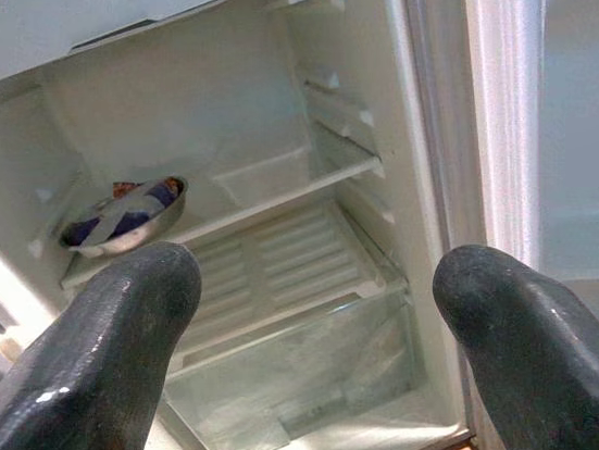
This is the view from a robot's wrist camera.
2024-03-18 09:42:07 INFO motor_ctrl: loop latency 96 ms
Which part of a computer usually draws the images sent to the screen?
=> The graphics processor (GPU)
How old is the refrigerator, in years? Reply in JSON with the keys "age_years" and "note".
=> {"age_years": null, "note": "can't tell from the photo"}
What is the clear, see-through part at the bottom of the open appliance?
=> A fridge drawer
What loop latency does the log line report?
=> 96 ms
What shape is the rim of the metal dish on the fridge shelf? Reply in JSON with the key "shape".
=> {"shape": "round"}
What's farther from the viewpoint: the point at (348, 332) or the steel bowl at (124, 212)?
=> The point at (348, 332) is the more distant one.
